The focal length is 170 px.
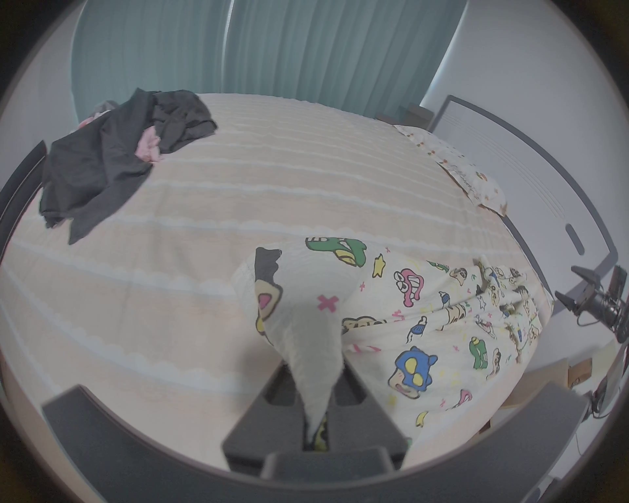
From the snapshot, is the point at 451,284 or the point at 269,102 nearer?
the point at 451,284

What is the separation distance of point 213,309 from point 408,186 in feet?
1.455

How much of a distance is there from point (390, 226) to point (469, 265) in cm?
19.3

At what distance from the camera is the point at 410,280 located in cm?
16.0

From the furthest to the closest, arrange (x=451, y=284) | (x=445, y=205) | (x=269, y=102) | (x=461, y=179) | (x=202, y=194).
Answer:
(x=269, y=102), (x=461, y=179), (x=445, y=205), (x=202, y=194), (x=451, y=284)

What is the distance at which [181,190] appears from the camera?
19.6 centimetres

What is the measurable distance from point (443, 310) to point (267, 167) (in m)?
0.320

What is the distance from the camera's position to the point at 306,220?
0.693 ft

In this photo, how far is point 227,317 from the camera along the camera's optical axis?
0.127 meters

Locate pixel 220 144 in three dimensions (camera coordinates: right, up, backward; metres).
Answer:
(-0.193, 0.224, -0.293)

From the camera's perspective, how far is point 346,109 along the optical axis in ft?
3.768

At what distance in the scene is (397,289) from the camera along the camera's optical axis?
151 millimetres

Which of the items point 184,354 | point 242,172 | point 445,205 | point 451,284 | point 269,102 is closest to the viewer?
point 184,354

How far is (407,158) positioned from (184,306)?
724mm

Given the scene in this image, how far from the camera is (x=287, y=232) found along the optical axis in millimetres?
193

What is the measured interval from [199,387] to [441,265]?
287 millimetres

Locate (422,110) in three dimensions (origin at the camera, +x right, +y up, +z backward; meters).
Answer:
(0.940, 1.213, -1.025)

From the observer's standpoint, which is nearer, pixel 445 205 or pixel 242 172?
pixel 242 172

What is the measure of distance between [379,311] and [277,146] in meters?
0.365

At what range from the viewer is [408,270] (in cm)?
16.7

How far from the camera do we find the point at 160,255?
13.9 centimetres

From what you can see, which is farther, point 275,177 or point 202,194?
point 275,177

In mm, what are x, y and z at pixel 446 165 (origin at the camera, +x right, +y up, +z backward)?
(612, 397, -602)
